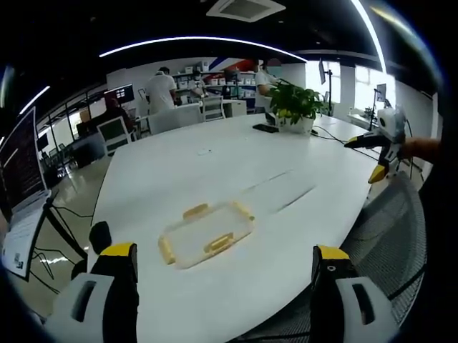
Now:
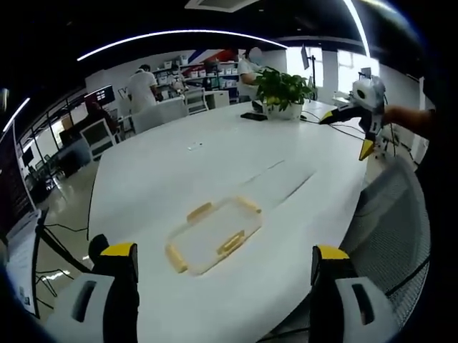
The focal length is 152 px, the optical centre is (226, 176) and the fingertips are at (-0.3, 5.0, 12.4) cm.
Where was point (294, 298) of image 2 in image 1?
[282, 299]
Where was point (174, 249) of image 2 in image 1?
[167, 243]
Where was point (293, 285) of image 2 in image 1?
[282, 288]
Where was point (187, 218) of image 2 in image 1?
[183, 215]
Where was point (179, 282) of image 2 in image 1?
[167, 274]
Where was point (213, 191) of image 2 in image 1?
[213, 194]
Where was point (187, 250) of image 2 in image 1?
[178, 244]
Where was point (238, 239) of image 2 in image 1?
[226, 240]
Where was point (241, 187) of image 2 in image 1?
[242, 193]
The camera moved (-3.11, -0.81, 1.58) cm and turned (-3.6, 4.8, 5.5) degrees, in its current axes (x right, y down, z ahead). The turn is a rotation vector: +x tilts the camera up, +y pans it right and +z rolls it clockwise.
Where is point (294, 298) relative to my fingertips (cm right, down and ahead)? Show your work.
Same point in image 1: (282, 299)
Lens distortion: too large to triangulate
Depth: about 15.9 cm
Right of the camera: about 10.5 cm
Down from the camera: about 18.8 cm
From the fingertips = (right, down, depth) - fingertips = (10.5, 18.8, 15.9) - (-0.3, 5.0, 12.4) = (10.8, 13.8, 3.5) cm
Between the fingers? no
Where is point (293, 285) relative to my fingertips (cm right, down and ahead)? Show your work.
Same point in image 1: (282, 288)
Lens distortion: too large to triangulate
Depth: about 17.7 cm
Right of the camera: about 10.7 cm
Down from the camera: about 17.3 cm
From the fingertips = (right, down, depth) - fingertips = (10.7, 17.3, 17.7) - (-0.3, 5.0, 12.4) = (11.0, 12.3, 5.3) cm
Between the fingers? no
